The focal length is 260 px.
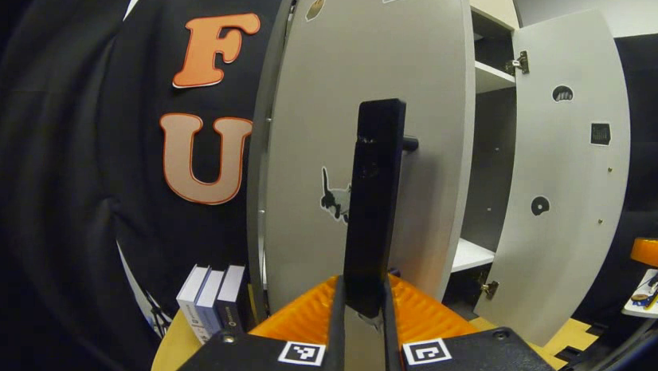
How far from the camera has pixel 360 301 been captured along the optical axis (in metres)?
0.123

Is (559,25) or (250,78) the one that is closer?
(559,25)

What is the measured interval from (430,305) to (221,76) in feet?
1.870

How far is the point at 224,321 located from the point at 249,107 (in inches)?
18.00

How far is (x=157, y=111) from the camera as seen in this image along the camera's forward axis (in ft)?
1.499

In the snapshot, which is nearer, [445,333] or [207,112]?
[445,333]

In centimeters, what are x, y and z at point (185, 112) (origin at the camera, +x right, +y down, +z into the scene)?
(-32.0, -16.3, 47.3)

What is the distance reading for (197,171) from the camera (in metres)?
0.505

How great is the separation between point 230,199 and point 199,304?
34.0cm

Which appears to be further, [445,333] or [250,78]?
[250,78]

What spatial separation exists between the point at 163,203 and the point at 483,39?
0.773m

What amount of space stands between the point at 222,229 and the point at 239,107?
310mm

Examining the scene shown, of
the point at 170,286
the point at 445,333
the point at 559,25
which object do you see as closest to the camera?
the point at 445,333

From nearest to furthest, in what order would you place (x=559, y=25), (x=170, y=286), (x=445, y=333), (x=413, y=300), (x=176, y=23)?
(x=445, y=333) → (x=413, y=300) → (x=559, y=25) → (x=176, y=23) → (x=170, y=286)

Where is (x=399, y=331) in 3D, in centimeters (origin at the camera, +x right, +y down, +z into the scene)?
(2.5, 6.9, 8.6)

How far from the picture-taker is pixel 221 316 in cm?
24.0

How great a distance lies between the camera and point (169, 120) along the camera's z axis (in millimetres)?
465

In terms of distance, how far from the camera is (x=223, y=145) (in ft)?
1.667

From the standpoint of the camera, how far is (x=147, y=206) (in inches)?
19.25

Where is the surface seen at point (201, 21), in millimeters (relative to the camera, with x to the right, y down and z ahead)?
(-330, -420, 435)

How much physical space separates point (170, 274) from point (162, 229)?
0.489 feet

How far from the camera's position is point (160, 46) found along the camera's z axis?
42.8 cm

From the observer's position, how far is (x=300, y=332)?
90 millimetres
